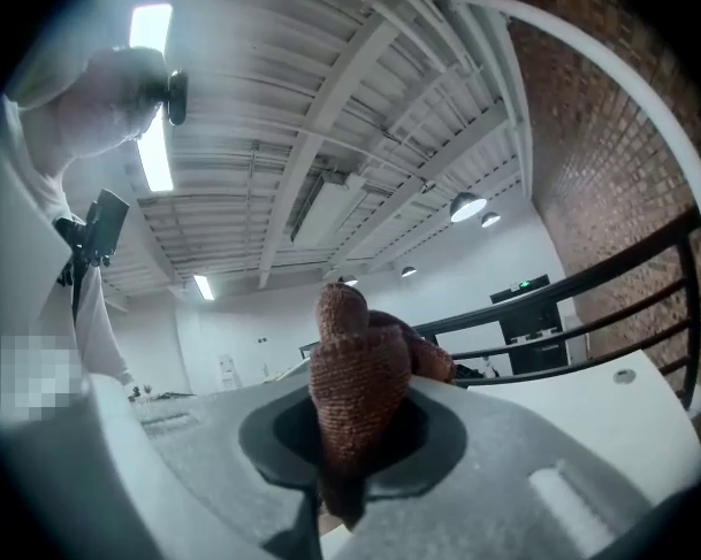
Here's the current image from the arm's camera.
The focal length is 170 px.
In three-dimensional space, how far apart are the spot at column 231, row 224 and the spot at column 211, row 248?
[A] 0.8 m
[B] 0.4 m
Answer:
A
How far away from the viewer does the spot at column 485, row 154 sit?
[A] 1.0 m
[B] 1.5 m
[C] 0.7 m
[D] 2.2 m
Answer:
D
How far away from the viewer does the spot at column 494, row 296 sit?
[A] 3.1 m
[B] 4.3 m
Answer:
B
distance camera the spot at column 220, row 271
[A] 3.4 m
[B] 1.7 m
Answer:
A
Tell me the distance from the viewpoint to the spot at column 231, row 224.
[A] 2.3 m
[B] 4.6 m
Answer:
A
How far is the spot at column 241, row 278 from where the picture was taken?
[A] 5.7 m
[B] 4.0 m
Answer:
B
